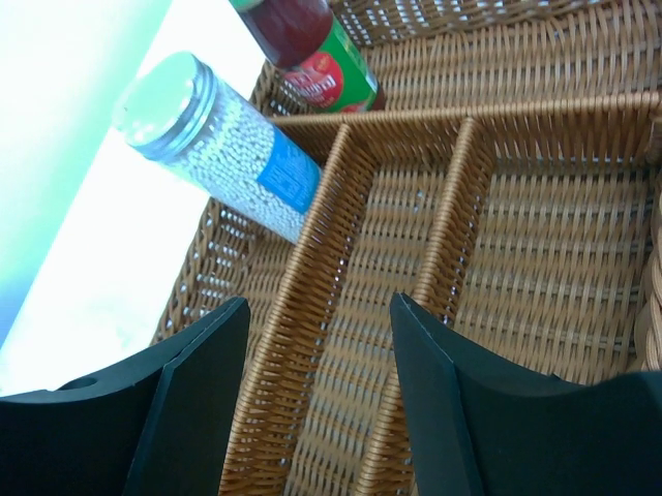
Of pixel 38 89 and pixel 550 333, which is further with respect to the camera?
pixel 38 89

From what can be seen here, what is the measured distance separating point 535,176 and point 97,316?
46.5 cm

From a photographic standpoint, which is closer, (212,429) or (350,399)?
(212,429)

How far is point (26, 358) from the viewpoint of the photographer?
0.52 m

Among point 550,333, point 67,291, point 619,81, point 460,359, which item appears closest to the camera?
point 460,359

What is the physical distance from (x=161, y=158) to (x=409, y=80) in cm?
20.6

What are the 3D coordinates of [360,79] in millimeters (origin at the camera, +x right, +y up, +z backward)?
(20, 125, -294)

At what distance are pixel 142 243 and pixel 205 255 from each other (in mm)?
196

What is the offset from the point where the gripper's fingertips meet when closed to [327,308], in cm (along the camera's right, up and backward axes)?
(0.1, -1.9, -12.9)

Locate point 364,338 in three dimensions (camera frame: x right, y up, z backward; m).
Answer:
(0.021, -0.057, -0.266)

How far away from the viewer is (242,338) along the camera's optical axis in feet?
0.45

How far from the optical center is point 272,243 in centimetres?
34.1

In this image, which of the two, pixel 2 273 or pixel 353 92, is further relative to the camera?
pixel 2 273

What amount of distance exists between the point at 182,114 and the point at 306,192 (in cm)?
9.7

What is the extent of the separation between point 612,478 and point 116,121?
0.25 m

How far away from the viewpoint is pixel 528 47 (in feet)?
0.90

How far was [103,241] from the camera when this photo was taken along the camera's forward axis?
514 mm

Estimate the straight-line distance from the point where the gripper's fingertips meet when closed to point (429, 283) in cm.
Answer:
7.5

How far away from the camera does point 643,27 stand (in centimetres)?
23.7

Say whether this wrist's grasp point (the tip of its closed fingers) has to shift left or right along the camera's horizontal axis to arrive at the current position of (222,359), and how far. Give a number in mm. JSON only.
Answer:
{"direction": "left", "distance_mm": 26}

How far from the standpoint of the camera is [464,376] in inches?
2.86

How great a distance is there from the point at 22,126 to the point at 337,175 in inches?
23.02

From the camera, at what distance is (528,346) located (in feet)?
0.70

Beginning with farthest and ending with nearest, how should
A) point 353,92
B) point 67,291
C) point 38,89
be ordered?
1. point 38,89
2. point 67,291
3. point 353,92

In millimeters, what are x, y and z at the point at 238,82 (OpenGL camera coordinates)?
(-109, 196, -467)

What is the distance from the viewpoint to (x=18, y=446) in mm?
46

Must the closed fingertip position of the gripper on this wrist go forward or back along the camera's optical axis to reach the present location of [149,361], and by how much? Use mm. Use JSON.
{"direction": "back", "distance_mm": 62}
